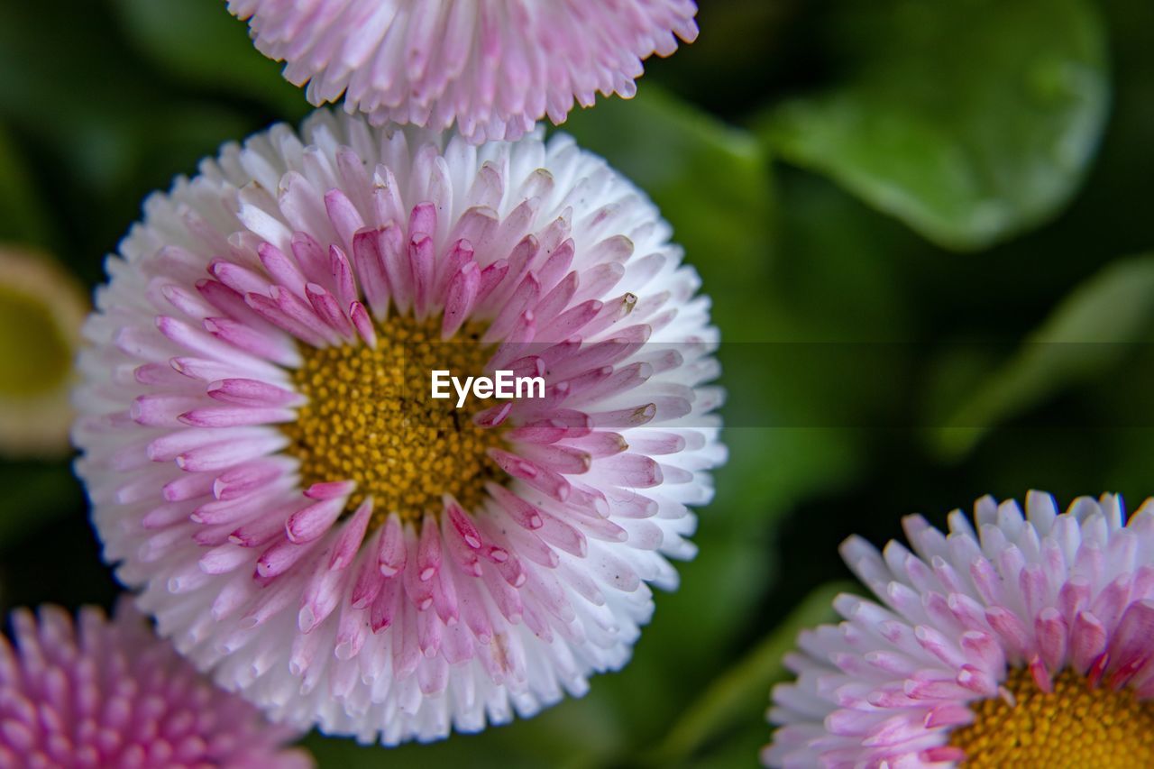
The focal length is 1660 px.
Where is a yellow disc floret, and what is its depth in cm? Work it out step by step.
Location: (394, 419)
Endpoints: (295, 373), (502, 472)
Span in pixels = sqrt((502 - 295)^2 + (472 - 373)^2) = 229 px
Actual span ≈ 1.4 cm
Depth = focal length * actual span / span in pixels = 1660 * 1.4 / 229 = 10.1 cm
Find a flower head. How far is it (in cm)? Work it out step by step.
Location: (352, 431)
Endpoints: (79, 407), (717, 431)
Span in pixels = sqrt((717 - 79)^2 + (431 - 407)^2) = 638 px
Actual span ≈ 3.8 cm
Depth = focal length * actual span / span in pixels = 1660 * 3.8 / 638 = 9.9 cm
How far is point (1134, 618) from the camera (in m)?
0.099
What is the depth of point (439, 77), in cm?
9.5
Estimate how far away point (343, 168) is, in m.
0.099
